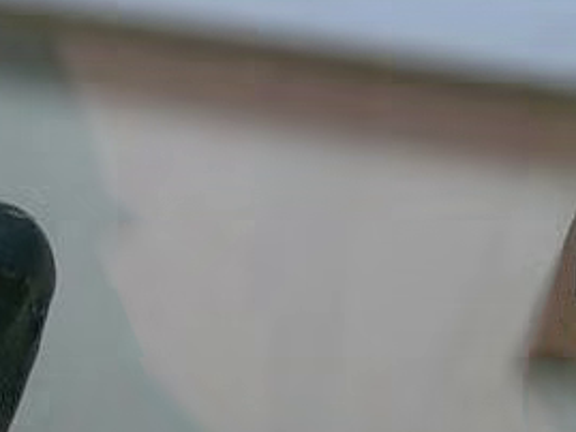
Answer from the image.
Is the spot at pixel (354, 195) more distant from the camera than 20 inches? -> no
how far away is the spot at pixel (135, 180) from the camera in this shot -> roughly 9.6 inches
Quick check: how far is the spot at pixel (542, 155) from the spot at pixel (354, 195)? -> roughly 2.0 inches
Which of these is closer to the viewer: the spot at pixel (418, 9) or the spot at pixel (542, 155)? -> the spot at pixel (418, 9)
